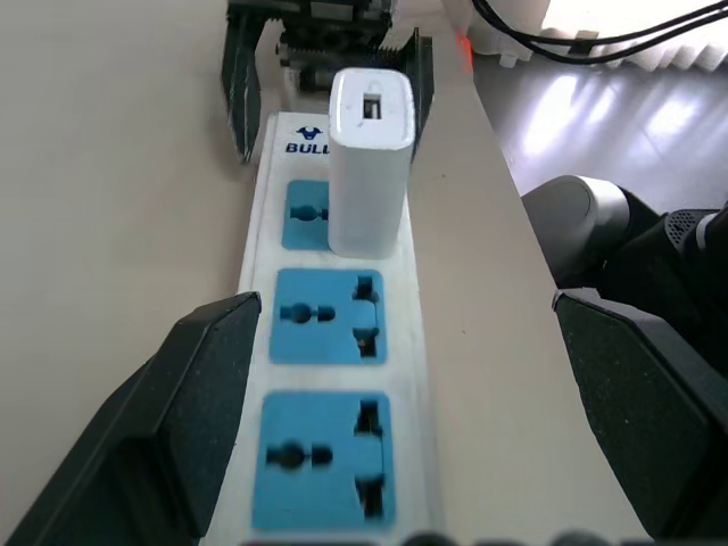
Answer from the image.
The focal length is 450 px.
What size is the white charger along its longest edge?
About 2.4 inches.

Any idea how wide the white charger is?
Approximately 0.9 inches.

Along the viewing direction, how far away is the white charger?
Maybe 5.0 inches.

